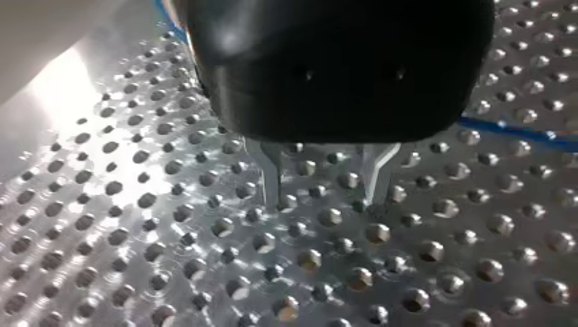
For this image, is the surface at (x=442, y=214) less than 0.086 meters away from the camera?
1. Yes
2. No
2. No
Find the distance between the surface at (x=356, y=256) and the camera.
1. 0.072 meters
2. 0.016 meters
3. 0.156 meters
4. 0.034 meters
3. 0.156 meters
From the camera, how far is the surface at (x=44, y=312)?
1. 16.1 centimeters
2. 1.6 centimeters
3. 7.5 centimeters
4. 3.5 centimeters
1. 16.1 centimeters
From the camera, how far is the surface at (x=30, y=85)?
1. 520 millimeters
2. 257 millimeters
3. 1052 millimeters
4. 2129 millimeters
2. 257 millimeters
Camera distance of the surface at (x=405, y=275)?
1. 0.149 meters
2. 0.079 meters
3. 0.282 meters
1. 0.149 meters
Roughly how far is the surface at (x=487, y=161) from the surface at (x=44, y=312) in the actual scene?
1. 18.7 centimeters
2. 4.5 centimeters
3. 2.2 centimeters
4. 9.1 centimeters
1. 18.7 centimeters
